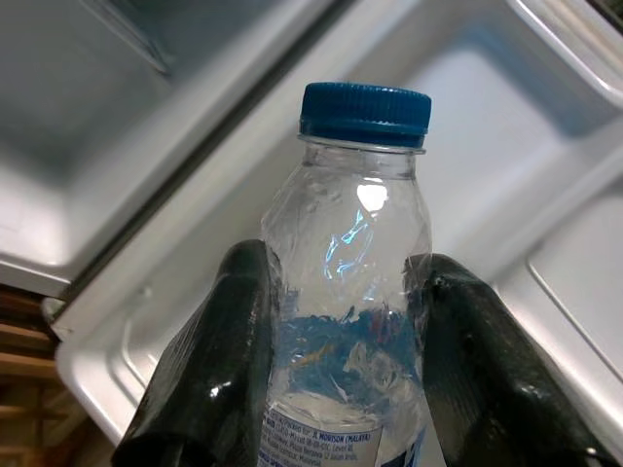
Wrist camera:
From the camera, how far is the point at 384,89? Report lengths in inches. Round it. 3 inches
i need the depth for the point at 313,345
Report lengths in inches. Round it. 4 inches
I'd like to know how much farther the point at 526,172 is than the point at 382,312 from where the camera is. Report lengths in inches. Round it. 6 inches
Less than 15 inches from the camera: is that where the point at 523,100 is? yes
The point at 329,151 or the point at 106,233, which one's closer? the point at 329,151
